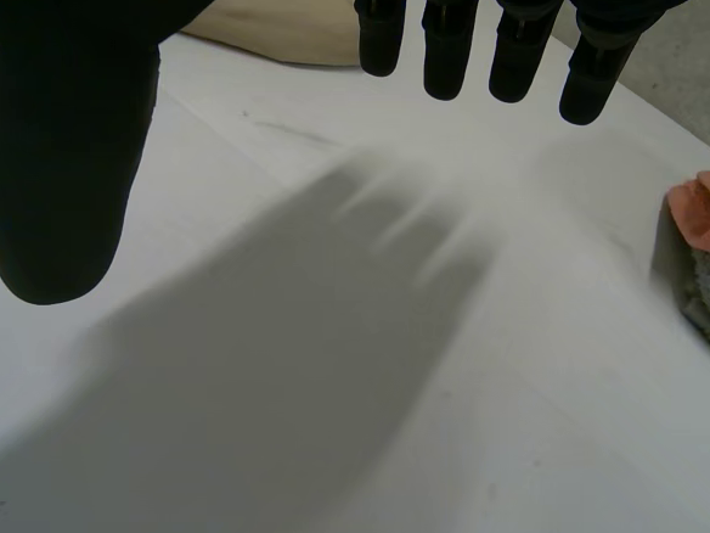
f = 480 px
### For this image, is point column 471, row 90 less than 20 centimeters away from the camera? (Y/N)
N

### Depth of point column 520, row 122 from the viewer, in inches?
14.1 inches

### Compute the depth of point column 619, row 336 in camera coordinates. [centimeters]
23.8 centimeters

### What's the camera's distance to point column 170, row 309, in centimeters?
15.4 centimeters

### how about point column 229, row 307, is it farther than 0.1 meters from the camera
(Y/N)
Y

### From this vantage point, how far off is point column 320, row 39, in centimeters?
27.8 centimeters

